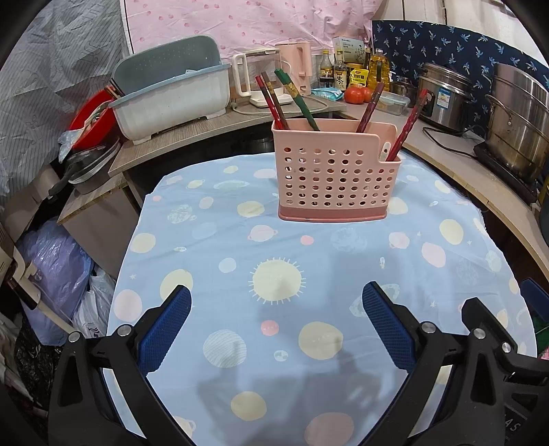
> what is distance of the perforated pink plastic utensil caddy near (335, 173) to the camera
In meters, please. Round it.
Approximately 0.27 m.
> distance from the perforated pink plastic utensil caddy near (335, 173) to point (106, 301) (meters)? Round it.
Approximately 0.97 m.
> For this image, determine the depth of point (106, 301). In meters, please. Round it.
Approximately 0.64 m.
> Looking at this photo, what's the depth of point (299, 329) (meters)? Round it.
Approximately 0.21 m.
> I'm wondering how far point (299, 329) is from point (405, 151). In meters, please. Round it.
Approximately 0.56 m.
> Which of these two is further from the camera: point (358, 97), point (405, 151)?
Point (358, 97).
